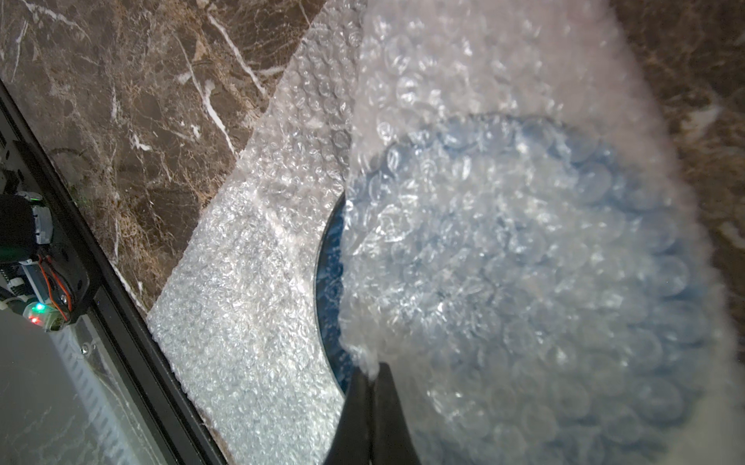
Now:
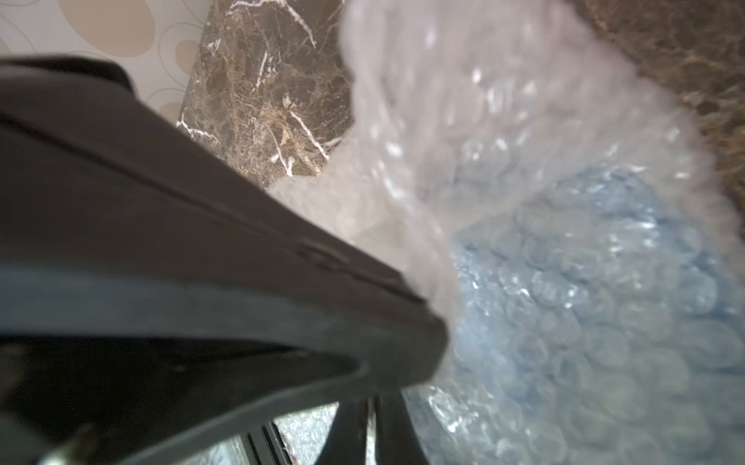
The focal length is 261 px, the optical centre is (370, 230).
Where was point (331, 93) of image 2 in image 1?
[271, 3]
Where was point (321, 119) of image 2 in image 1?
[255, 36]
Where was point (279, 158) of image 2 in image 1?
[192, 79]
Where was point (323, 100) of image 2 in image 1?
[258, 9]
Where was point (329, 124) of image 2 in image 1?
[267, 45]
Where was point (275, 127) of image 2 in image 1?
[184, 33]
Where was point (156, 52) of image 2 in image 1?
out of view
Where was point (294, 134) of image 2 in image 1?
[214, 49]
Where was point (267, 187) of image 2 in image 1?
[172, 116]
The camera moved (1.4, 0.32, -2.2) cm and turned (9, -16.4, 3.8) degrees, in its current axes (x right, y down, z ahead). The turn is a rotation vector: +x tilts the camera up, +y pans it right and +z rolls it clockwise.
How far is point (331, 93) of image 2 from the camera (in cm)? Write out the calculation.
Match in image 1: (271, 3)
Lens distortion: small, but non-square pixels can throw off triangulation
Depth ≈ 22.9 cm
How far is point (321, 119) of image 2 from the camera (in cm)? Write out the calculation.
Match in image 1: (255, 36)
Lens distortion: small, but non-square pixels can throw off triangulation
Depth ≈ 23.6 cm
